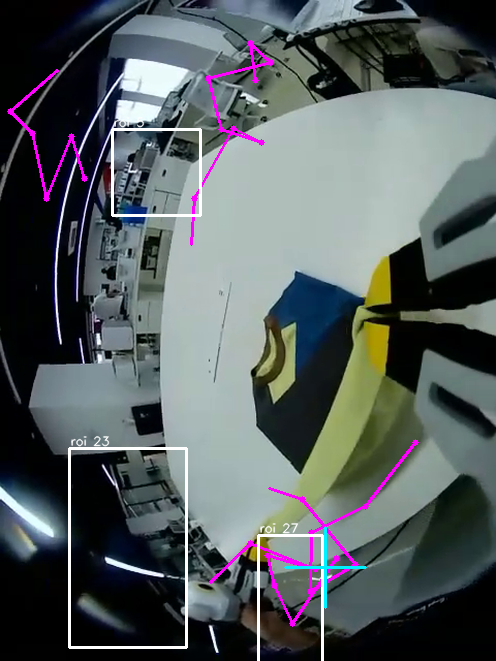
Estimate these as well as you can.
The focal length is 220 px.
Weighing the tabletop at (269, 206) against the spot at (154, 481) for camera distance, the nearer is the tabletop at (269, 206).
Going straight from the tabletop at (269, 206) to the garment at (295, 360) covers three hundred six millimetres.
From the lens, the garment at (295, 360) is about three hundred fifty-four millimetres away.
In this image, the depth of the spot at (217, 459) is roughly six hundred twenty-two millimetres.
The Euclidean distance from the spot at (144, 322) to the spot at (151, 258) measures two thousand seven hundred six millimetres.
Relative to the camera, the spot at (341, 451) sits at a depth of one hundred forty-nine millimetres.
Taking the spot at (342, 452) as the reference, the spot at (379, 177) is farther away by seventy-five millimetres.
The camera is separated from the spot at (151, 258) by four thousand two hundred two millimetres.
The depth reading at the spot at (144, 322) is two thousand one hundred sixty-three millimetres.
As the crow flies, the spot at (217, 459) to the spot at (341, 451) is six hundred thirty-nine millimetres.
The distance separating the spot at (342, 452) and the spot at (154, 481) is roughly six thousand seven hundred forty millimetres.
